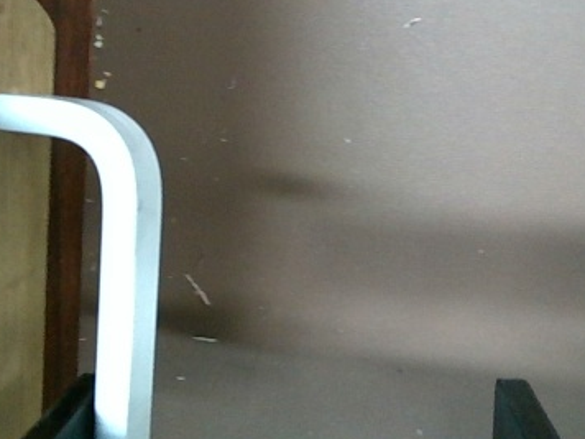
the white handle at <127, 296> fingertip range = 2.4in
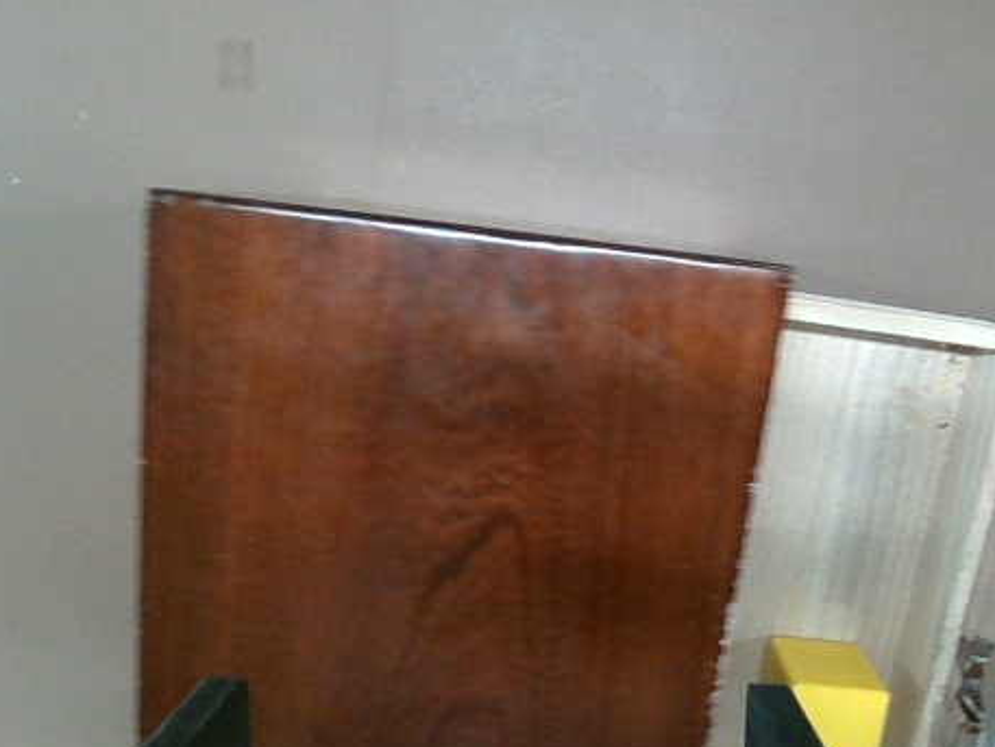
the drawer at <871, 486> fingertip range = 12.5in
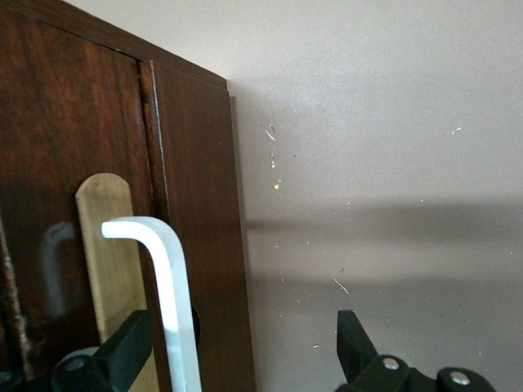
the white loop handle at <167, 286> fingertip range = 2.0in
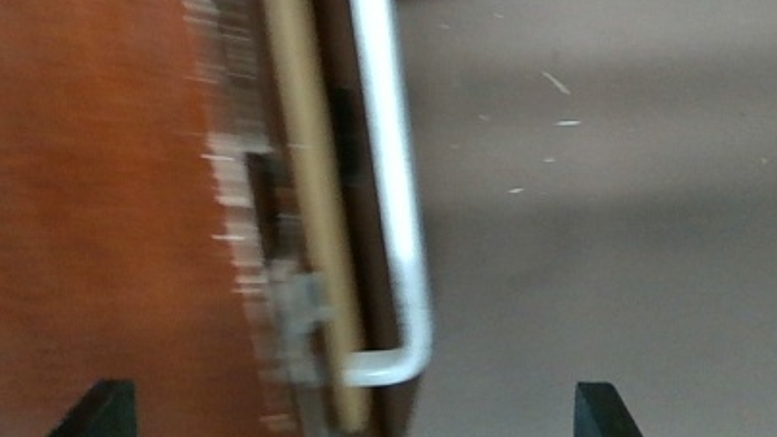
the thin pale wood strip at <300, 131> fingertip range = 3.9in
